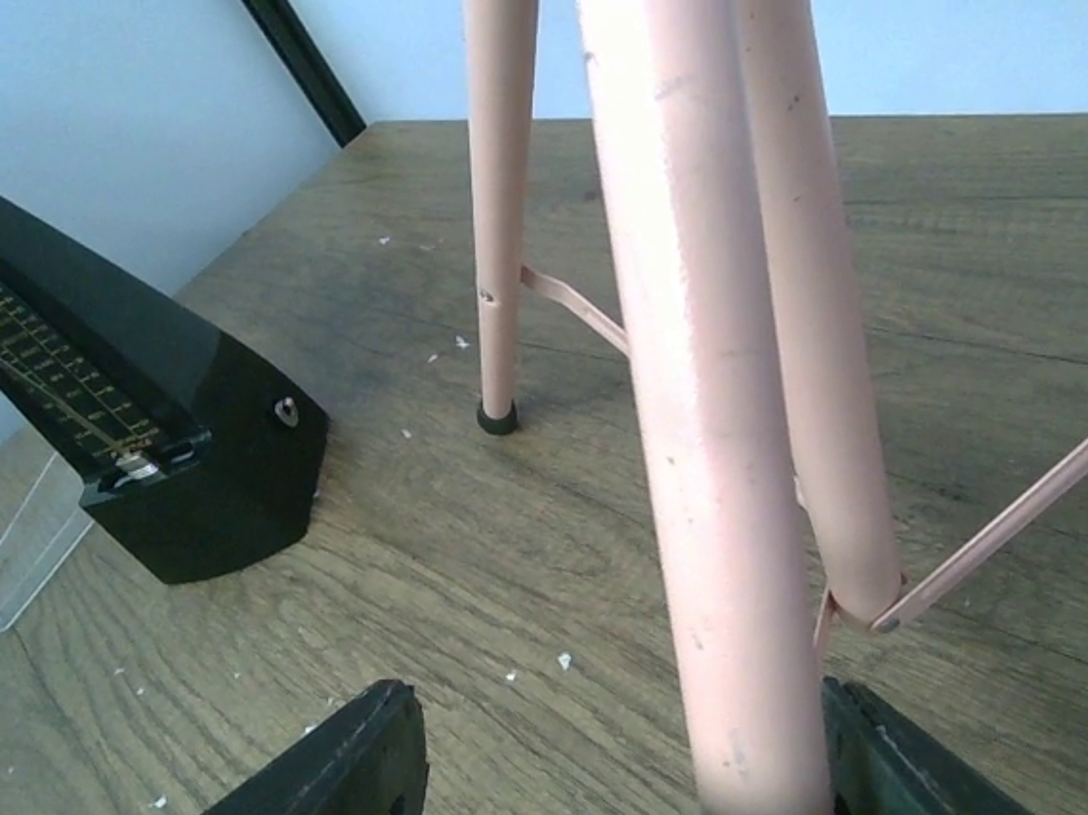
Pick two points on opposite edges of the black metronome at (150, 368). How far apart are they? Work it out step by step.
Actual size ≈ 9.6 cm
Endpoints: (79, 472), (189, 312)
Size in pixels = √((189 − 79)² + (472 − 312)²) = 194 px
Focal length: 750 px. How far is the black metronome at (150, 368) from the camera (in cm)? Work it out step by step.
Depth = focal length × actual size / size in pixels = 750 × 9.6 / 194 = 37.1 cm
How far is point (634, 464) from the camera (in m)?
0.337
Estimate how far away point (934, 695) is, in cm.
23.0
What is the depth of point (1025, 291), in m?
0.317
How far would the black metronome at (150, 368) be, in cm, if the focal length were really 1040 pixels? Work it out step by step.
Depth = focal length × actual size / size in pixels = 1040 × 9.6 / 194 = 51.5 cm
